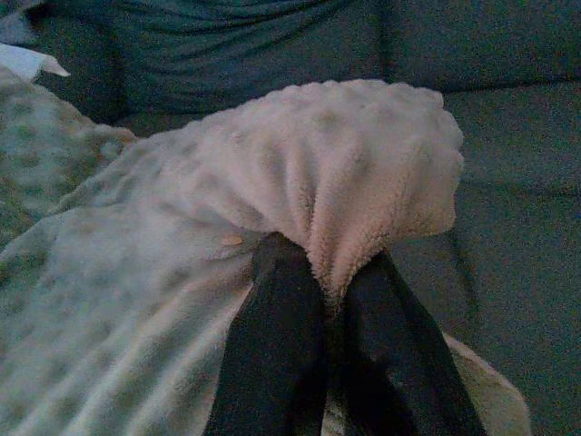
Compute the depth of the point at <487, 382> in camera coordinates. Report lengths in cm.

7.7 cm, roughly.

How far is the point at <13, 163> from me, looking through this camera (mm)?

Close to 174 mm.

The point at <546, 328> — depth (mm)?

It's about 301 mm away.

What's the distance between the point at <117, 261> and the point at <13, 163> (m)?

They're about 0.096 m apart.

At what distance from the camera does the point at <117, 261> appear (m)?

Around 0.127 m.

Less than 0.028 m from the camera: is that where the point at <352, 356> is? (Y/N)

N.

